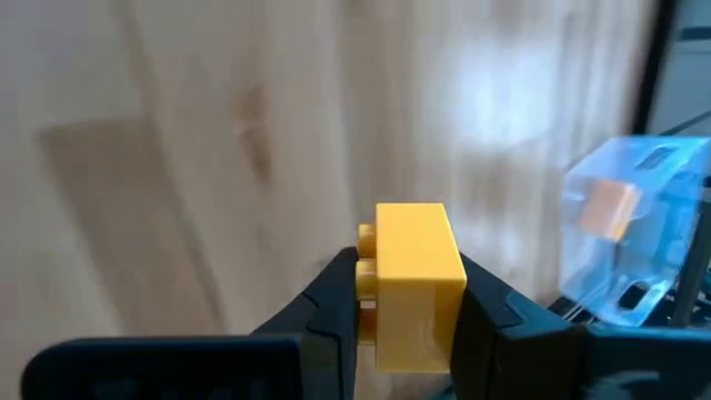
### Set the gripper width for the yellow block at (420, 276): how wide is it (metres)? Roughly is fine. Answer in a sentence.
The yellow block at (420, 276) measures 0.02 m across.

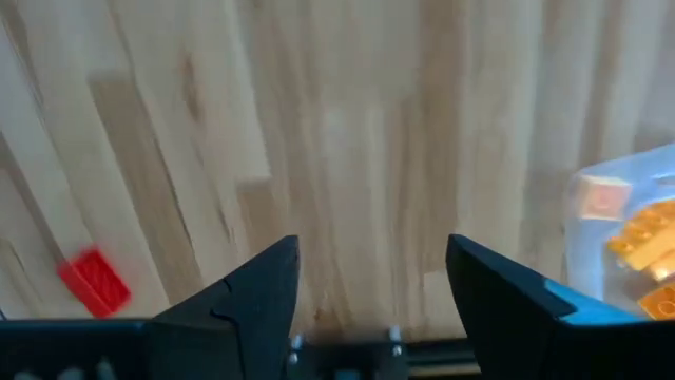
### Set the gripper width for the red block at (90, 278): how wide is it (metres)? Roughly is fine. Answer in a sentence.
The red block at (90, 278) measures 0.04 m across.

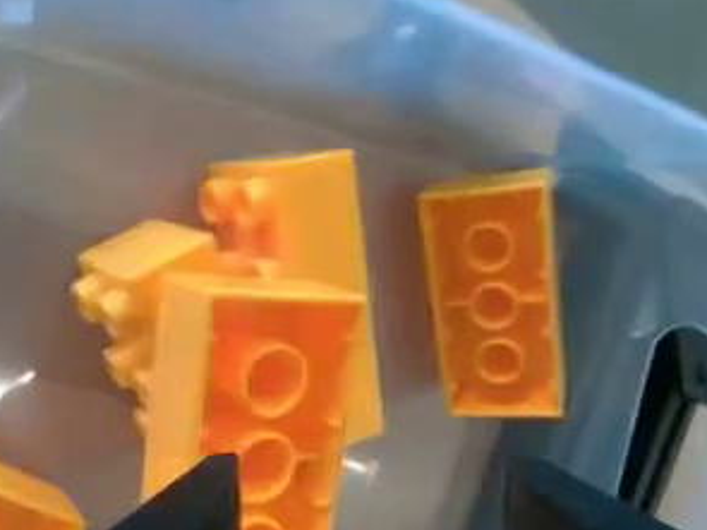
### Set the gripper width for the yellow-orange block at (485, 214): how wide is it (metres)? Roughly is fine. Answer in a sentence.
The yellow-orange block at (485, 214) measures 0.03 m across.

